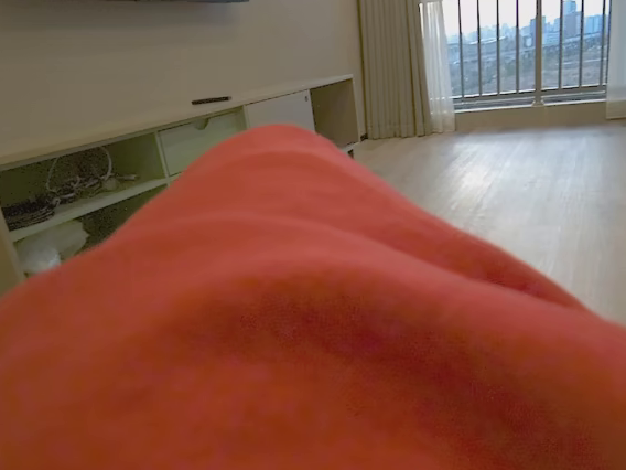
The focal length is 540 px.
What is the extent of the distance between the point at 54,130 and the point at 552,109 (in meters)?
2.805

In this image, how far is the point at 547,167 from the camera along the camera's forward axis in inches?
93.70

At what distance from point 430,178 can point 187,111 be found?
1.290 meters

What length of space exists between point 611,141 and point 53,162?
2.504m

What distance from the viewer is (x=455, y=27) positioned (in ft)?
11.501

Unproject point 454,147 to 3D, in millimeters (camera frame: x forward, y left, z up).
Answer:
(3091, -803, 494)

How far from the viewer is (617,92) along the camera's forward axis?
10.277ft

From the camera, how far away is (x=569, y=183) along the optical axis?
6.913 feet

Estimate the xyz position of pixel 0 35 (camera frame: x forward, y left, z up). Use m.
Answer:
(1.491, 0.846, 0.539)

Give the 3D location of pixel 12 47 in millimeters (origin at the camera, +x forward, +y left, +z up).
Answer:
(1520, 828, 515)

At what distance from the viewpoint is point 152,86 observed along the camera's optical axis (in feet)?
6.492

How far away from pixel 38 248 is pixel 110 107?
0.679 metres

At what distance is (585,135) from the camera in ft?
9.400

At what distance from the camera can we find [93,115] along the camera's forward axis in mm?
1767

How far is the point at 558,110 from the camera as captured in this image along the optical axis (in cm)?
328.1

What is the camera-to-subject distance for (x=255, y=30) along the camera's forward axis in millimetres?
2529
